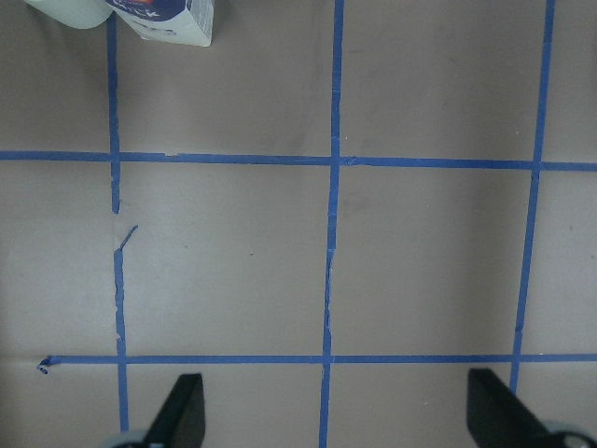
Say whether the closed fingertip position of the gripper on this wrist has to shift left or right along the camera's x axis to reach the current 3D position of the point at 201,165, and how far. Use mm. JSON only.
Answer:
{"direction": "left", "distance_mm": 123}

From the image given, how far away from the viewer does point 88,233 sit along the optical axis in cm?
49.1

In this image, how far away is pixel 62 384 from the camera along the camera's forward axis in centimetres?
51.7

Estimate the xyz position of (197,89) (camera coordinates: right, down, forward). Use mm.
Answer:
(-113, -147, 474)

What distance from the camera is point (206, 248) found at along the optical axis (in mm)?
501

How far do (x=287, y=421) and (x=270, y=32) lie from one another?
1.502 feet

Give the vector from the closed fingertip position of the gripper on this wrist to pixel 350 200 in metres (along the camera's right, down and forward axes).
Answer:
(0.046, -0.085, 0.340)

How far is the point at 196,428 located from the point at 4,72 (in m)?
0.49

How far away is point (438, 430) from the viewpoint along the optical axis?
0.55 metres

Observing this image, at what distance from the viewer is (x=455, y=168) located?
501mm

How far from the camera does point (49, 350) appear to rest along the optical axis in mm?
510

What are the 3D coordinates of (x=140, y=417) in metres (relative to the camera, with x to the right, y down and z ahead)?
(-0.195, 0.236, 0.528)

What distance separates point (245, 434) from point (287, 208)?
28.7 cm

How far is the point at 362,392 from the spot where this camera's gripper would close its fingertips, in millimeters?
412

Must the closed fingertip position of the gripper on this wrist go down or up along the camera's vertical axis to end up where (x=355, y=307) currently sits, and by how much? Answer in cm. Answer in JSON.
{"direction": "down", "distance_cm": 4.2}

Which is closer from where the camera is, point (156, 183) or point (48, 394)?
point (156, 183)

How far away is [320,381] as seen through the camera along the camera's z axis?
1.747 ft

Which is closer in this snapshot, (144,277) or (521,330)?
(144,277)

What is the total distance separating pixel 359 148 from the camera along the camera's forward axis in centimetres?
49.2

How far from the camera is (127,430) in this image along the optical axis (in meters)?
0.53

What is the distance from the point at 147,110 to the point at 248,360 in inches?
12.26

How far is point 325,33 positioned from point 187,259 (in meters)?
0.30

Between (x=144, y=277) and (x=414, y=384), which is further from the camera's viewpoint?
(x=414, y=384)

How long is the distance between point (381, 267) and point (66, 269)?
365 mm

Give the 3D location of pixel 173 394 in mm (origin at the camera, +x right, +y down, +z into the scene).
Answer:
(-38, 51, 129)
